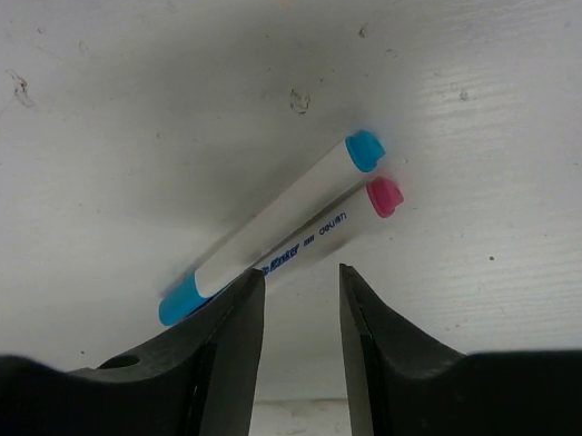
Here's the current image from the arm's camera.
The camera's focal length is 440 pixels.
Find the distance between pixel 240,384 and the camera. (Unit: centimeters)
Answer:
10.2 cm.
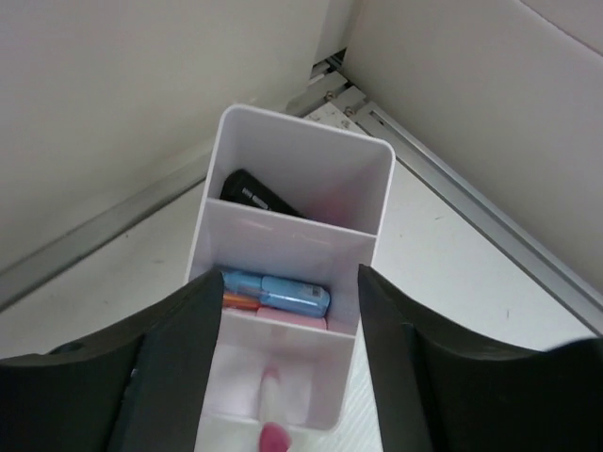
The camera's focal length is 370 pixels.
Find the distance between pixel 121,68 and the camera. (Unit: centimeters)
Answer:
21.8 cm.
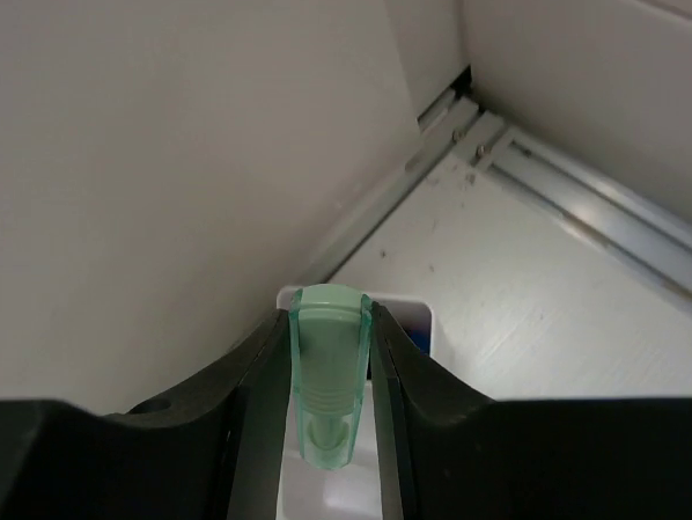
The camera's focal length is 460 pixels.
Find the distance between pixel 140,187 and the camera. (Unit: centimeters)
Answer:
25.6 cm.
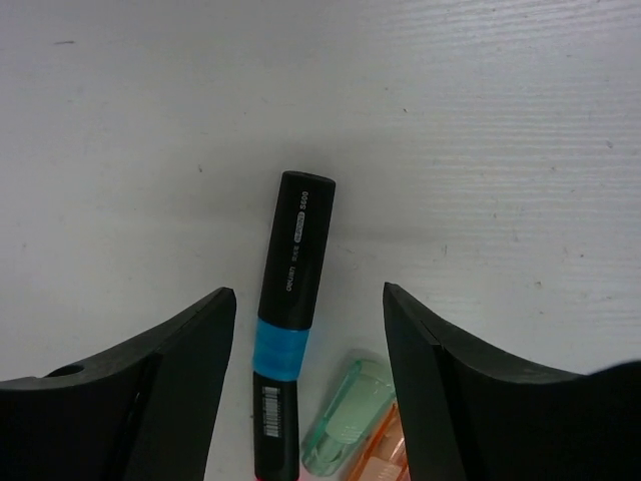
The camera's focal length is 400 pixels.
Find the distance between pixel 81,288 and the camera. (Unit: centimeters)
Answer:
22.2 cm.
